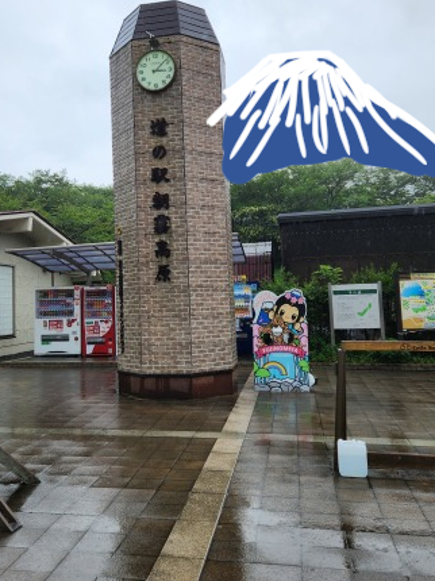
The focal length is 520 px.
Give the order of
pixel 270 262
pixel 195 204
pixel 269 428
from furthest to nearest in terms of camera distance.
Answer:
1. pixel 270 262
2. pixel 195 204
3. pixel 269 428

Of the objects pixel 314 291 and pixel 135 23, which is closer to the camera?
pixel 135 23

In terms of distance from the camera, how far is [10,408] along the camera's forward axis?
351 inches

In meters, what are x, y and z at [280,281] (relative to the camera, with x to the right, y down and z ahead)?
(1.68, -0.25, 14.27)

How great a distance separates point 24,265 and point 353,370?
11.9 meters

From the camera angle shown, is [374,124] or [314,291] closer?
[374,124]

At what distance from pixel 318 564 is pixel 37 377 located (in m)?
10.2

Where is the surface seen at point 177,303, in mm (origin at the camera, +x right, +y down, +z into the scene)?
(-728, 226, 9391)

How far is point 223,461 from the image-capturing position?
592 centimetres

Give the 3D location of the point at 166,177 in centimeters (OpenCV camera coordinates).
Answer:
(-93, -205, 937)

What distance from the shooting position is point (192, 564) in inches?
145

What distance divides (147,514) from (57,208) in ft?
115

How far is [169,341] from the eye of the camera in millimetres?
9466

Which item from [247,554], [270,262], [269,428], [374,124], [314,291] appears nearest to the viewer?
[247,554]

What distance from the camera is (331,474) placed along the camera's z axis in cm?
552

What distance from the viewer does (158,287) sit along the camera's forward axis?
9.44m

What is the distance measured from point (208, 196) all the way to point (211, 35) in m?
3.16

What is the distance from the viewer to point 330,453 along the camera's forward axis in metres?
6.26

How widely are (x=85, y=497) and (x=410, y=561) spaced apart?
9.02ft

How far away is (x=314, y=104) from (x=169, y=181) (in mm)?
4230

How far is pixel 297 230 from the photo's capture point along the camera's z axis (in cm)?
1687

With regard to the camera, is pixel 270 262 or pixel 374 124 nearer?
pixel 374 124

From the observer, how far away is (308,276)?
16.8m
